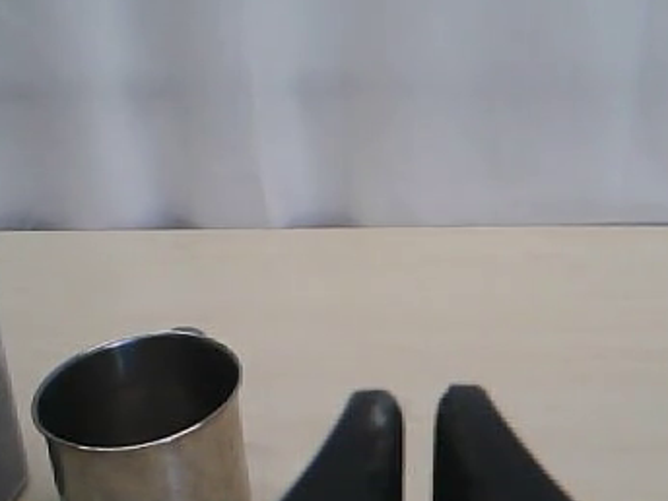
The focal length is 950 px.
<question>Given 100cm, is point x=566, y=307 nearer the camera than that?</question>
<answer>Yes.</answer>
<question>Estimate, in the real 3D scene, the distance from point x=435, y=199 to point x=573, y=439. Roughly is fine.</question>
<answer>29cm.</answer>
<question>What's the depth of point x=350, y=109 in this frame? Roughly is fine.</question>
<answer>71cm.</answer>
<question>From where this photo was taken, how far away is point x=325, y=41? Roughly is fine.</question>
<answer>68cm.</answer>
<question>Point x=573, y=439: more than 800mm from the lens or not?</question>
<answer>No.</answer>
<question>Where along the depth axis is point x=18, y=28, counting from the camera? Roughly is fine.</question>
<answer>70cm.</answer>
